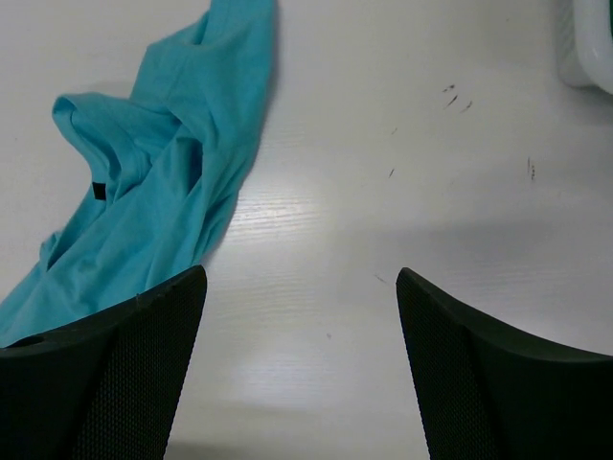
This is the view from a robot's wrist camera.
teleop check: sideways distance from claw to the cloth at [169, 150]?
left 12.4 centimetres
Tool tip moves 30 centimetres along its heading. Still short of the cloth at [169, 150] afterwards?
no
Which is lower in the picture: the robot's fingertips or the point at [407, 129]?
the robot's fingertips
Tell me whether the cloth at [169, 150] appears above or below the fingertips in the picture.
above
